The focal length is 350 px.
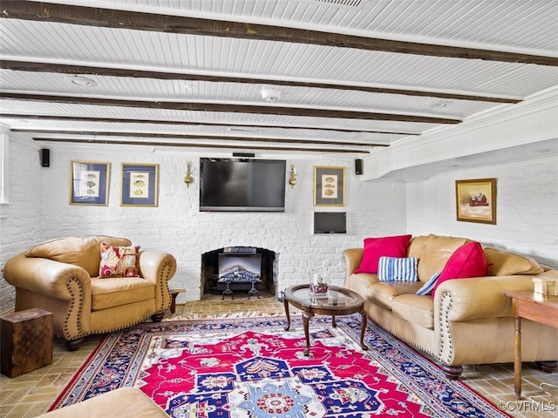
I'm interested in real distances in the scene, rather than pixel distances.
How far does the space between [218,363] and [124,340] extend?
1088 mm

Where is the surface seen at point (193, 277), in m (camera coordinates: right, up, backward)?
(-1.18, -0.95, -4.84)

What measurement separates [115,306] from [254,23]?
2.83 m

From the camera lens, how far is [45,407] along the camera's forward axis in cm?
215

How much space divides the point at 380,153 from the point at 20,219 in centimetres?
450

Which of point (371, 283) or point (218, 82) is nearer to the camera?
point (218, 82)

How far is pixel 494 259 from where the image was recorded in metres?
3.05

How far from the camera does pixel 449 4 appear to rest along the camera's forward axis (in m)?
1.46

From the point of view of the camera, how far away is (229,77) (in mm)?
2234

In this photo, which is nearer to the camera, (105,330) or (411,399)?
(411,399)

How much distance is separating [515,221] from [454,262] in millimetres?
1184

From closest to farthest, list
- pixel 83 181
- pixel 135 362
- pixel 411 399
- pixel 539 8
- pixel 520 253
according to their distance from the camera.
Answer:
pixel 539 8 < pixel 411 399 < pixel 135 362 < pixel 520 253 < pixel 83 181

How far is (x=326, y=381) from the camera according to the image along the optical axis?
2.51 meters

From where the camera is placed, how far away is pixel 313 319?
3883 mm

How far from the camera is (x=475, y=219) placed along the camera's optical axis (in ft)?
13.3

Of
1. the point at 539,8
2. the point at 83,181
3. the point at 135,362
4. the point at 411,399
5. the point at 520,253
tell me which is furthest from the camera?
the point at 83,181

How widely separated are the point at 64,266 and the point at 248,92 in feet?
7.04

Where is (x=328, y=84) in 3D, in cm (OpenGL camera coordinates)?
(34, 85, -237)

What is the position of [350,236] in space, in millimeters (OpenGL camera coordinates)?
(1082, -418, -5297)

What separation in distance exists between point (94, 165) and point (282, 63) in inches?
140

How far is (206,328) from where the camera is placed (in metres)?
3.63

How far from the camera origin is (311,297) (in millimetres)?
3244
